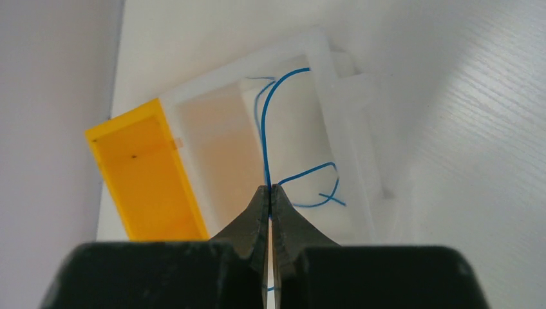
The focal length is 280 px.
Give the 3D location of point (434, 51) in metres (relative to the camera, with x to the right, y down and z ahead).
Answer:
(0.098, -0.064, 0.169)

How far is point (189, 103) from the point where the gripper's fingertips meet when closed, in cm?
8.6

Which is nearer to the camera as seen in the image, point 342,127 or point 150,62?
point 342,127

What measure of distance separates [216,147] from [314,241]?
147 millimetres

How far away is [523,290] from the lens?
18.2 centimetres

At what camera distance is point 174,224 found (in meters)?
0.298

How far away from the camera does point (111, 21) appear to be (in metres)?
0.307

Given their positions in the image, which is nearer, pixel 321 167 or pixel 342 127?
pixel 342 127

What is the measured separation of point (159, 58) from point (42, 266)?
0.440 m

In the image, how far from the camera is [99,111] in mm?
371

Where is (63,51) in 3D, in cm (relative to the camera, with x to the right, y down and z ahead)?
(-22.3, -11.1, 29.1)

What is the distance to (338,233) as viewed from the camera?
0.785ft

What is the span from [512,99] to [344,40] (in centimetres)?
10.5

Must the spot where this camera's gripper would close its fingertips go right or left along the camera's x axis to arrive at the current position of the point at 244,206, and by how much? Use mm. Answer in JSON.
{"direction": "left", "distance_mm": 23}

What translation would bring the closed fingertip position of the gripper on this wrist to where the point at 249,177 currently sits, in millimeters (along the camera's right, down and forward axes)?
(-19, 0, 89)

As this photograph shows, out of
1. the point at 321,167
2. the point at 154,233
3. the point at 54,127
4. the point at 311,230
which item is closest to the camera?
the point at 311,230

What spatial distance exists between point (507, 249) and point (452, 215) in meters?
0.037

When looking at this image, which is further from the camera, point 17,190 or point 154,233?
point 17,190

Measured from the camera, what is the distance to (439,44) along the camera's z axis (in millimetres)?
166

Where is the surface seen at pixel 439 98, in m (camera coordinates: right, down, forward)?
(0.105, -0.037, 0.175)

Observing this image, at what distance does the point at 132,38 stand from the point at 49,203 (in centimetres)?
28.1

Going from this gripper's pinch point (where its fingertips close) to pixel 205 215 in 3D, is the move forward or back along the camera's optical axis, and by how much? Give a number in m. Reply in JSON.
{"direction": "forward", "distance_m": 0.048}

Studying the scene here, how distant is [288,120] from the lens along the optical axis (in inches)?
9.11

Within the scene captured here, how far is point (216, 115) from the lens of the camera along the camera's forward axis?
21.4 centimetres

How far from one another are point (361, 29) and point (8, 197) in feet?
1.456

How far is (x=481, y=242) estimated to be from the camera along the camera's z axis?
18.6cm

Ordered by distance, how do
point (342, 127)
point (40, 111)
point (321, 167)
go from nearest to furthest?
point (342, 127) → point (321, 167) → point (40, 111)
